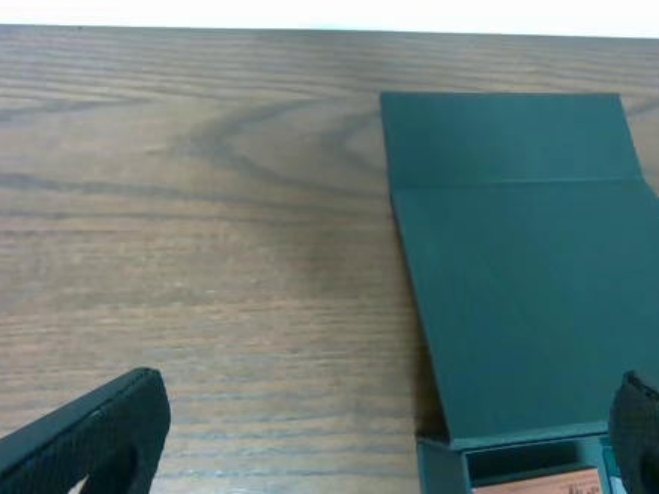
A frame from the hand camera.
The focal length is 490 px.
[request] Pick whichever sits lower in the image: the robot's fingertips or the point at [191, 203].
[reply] In the image, the robot's fingertips appear lower than the point at [191, 203].
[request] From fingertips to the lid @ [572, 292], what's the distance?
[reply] The fingertips are 222mm from the lid @ [572, 292].
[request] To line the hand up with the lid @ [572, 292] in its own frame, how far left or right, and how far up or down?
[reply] It's 111mm to the right and 90mm down in the gripper's frame.
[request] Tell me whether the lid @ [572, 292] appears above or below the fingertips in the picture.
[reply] In the picture, the lid @ [572, 292] is above the fingertips.
